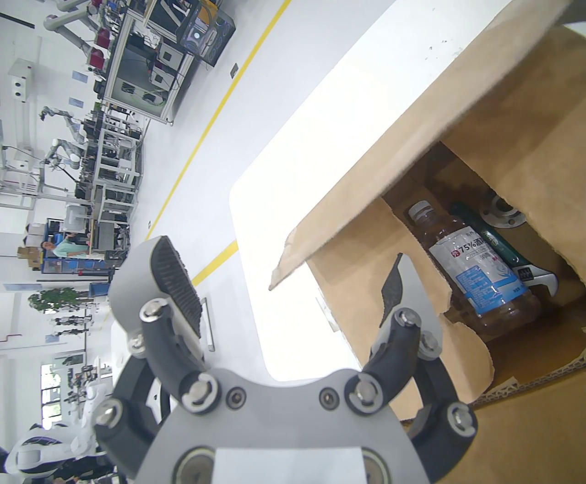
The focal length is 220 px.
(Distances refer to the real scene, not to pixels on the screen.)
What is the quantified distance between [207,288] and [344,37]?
2.131 metres

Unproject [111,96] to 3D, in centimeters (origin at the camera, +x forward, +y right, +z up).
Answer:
(267.4, -228.3, 192.3)

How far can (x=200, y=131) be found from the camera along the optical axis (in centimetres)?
246.4

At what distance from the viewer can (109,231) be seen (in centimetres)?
467.5

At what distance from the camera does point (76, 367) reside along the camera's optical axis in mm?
4843

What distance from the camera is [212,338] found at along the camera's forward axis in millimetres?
1956

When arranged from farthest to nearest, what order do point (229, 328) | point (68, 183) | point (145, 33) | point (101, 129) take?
point (68, 183), point (101, 129), point (145, 33), point (229, 328)

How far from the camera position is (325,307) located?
44.9cm

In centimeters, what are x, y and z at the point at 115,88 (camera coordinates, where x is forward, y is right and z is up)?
(263.8, -220.4, 201.4)

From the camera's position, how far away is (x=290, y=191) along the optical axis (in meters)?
0.542

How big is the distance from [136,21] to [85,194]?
3461 millimetres

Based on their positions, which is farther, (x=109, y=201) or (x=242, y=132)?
(x=109, y=201)

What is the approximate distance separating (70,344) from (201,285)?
568.6 centimetres

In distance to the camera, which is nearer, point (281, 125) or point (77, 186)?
point (281, 125)

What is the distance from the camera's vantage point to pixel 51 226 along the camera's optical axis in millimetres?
4549

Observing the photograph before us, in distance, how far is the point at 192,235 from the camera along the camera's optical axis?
2407 millimetres

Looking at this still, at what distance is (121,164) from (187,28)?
3.009 metres

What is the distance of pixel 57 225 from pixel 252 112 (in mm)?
5659

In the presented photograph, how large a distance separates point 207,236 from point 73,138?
4.300 m

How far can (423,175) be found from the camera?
13.17 inches

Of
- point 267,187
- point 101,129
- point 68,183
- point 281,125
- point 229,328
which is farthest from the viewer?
point 68,183

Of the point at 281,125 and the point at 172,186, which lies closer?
the point at 281,125

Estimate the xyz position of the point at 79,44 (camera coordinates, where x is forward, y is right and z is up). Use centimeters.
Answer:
(238.6, -258.1, 250.4)
